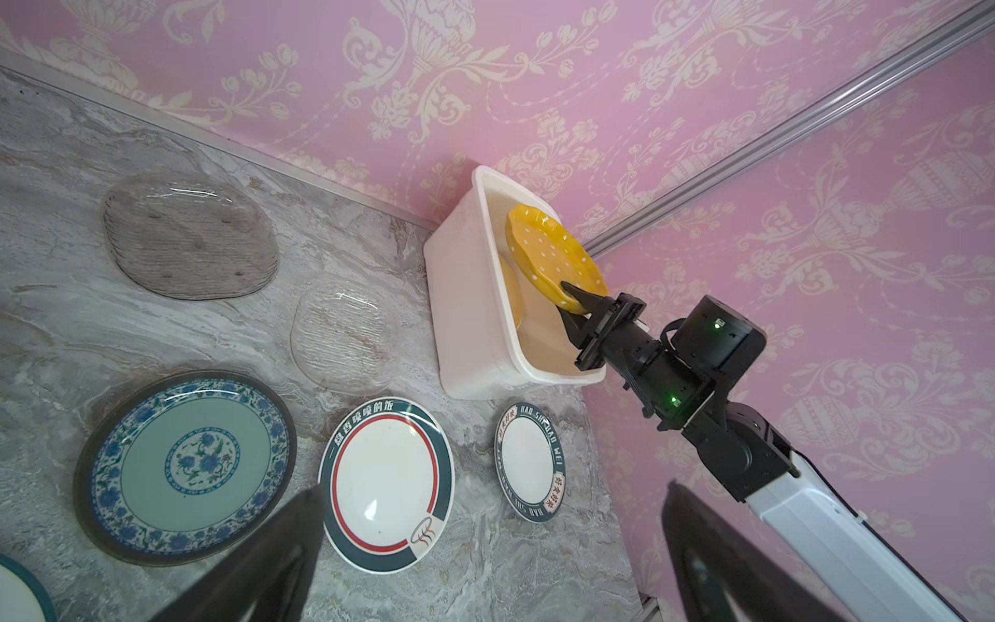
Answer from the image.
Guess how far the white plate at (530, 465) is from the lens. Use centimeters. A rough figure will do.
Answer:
61 centimeters.
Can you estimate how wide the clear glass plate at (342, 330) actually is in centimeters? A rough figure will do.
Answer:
13 centimeters.
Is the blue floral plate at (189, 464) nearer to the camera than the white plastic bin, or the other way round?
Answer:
The blue floral plate.
